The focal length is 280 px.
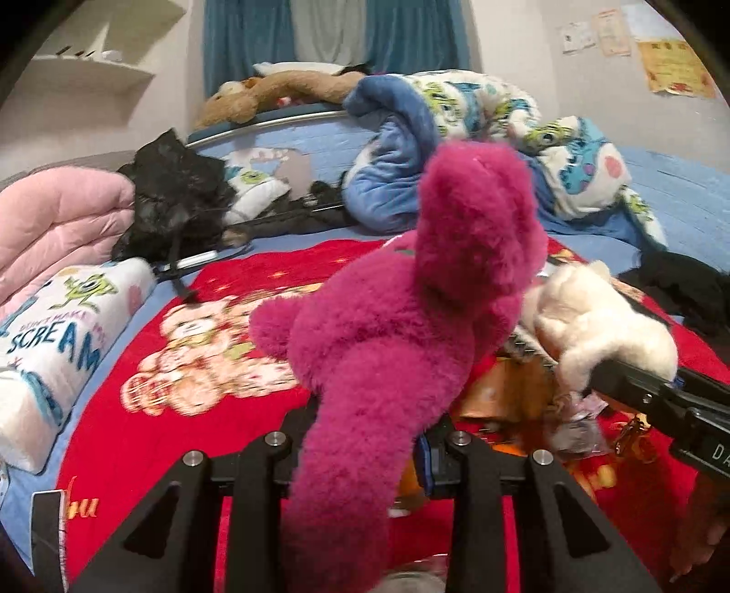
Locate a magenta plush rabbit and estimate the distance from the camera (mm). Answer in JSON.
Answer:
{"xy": [411, 310], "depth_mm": 73}

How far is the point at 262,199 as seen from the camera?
100.8 cm

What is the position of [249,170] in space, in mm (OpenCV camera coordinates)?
(-512, -624, 1046)

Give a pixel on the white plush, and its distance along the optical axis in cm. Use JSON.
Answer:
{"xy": [593, 329], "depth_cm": 10.4}

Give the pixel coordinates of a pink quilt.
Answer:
[59,224]

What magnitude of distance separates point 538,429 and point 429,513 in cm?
11.6

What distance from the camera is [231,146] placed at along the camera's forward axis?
1.011 m

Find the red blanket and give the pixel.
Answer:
(137, 434)

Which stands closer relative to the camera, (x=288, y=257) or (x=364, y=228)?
(x=288, y=257)

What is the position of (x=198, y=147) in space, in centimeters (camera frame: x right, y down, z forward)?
(-78.4, -77.5, 97.0)

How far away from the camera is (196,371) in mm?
282

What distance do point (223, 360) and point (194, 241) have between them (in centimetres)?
62.4

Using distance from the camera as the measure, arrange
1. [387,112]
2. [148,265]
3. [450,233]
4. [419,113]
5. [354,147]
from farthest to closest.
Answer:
[354,147] → [387,112] → [419,113] → [148,265] → [450,233]

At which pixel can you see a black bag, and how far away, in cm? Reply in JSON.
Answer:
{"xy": [178, 196], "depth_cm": 68.6}

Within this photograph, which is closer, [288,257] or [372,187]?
[288,257]

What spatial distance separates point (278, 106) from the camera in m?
0.965

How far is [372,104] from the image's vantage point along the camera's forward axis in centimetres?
70.0

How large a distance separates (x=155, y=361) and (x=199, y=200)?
0.681 meters

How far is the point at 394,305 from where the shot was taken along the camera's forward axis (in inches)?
2.90

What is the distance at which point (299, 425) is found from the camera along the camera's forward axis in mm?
79

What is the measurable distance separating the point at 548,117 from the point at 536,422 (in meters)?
1.545

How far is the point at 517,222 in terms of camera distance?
5.8 centimetres
